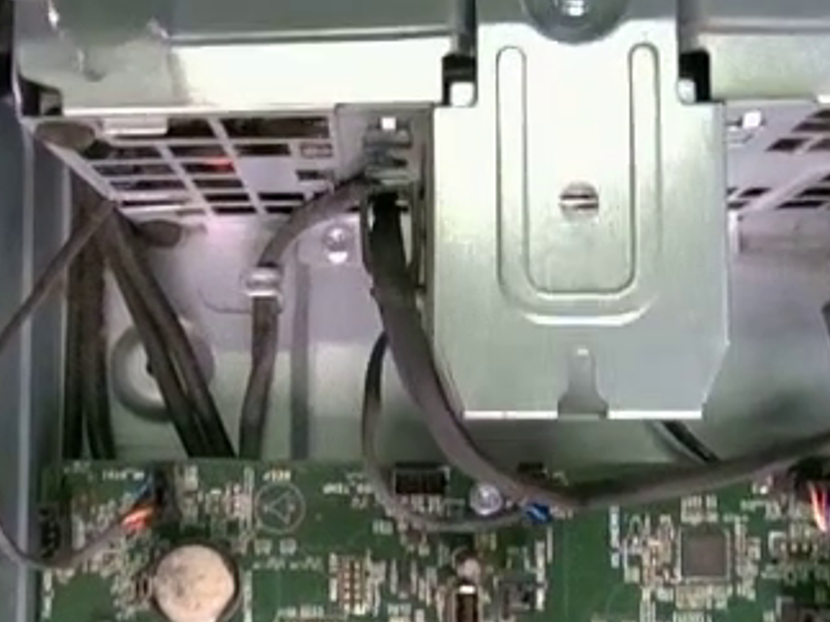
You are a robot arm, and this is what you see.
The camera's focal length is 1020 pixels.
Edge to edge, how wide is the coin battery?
21 mm.
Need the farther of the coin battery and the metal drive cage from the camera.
The coin battery.
